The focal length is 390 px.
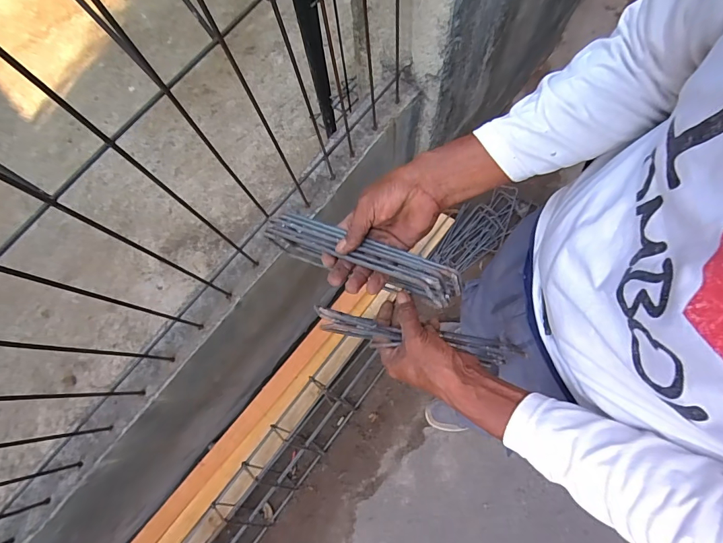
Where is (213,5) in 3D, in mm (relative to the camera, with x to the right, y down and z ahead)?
(-679, -1218, 1736)

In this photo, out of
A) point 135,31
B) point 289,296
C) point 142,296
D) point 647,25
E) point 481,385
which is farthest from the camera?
point 135,31

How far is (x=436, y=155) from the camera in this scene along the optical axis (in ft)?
1.40

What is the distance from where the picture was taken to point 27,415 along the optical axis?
139.9 cm

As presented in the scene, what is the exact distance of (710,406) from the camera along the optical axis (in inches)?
9.71

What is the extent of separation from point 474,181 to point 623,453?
28.0 cm

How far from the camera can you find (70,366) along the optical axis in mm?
1434

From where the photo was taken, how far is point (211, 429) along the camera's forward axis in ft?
3.90

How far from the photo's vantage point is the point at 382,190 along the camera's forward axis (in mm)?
423

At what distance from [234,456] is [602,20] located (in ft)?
7.21

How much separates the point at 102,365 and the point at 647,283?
1678 mm

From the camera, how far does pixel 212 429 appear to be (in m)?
1.20

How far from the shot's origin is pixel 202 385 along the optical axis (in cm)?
88.0

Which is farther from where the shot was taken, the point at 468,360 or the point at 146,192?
the point at 146,192

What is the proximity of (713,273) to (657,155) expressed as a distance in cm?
10.1

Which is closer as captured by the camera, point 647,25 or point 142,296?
point 647,25

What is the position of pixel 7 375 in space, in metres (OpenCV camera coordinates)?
(-1.318, 0.386, 1.443)

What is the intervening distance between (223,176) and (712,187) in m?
1.60

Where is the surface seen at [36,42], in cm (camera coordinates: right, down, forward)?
(-158.9, -112.1, 183.4)

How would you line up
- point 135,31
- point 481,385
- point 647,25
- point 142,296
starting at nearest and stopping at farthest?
point 647,25, point 481,385, point 142,296, point 135,31

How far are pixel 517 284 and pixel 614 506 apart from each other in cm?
29.6

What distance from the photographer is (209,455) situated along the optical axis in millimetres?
1195
